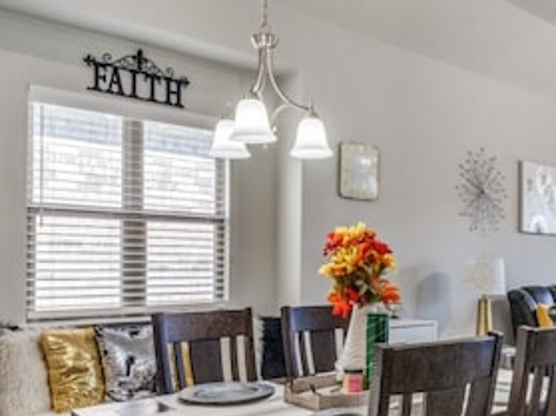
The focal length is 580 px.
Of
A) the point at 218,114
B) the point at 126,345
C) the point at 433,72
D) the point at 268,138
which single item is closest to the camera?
the point at 268,138

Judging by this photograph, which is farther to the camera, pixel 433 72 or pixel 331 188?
pixel 433 72

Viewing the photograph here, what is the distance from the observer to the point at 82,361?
3106mm

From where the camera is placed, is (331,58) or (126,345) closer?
(126,345)

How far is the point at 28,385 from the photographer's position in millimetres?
3012

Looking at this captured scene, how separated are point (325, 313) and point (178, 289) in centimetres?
137

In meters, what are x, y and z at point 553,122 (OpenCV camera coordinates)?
(2.79, -0.86, 5.63)

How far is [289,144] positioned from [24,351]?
6.69ft

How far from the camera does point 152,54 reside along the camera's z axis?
373 centimetres

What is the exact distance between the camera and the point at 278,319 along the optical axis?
3.74m

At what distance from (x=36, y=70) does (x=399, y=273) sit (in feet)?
8.77

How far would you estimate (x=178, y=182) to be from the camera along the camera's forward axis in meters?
3.80

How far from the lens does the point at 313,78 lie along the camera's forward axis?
401 cm

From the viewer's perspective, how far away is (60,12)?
3294mm

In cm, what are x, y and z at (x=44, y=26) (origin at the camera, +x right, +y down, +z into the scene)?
(-120, -94, 341)

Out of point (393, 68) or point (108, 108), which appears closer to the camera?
point (108, 108)

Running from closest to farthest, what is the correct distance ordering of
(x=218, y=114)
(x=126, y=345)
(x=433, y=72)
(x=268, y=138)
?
(x=268, y=138) → (x=126, y=345) → (x=218, y=114) → (x=433, y=72)

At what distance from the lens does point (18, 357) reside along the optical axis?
303 cm

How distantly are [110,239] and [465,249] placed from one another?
2833 mm

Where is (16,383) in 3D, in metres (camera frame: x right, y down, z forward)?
(-1.25, 0.87, 2.99)

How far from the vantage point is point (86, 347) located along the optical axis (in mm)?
3155

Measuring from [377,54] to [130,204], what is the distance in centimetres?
208

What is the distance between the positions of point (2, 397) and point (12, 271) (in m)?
0.65
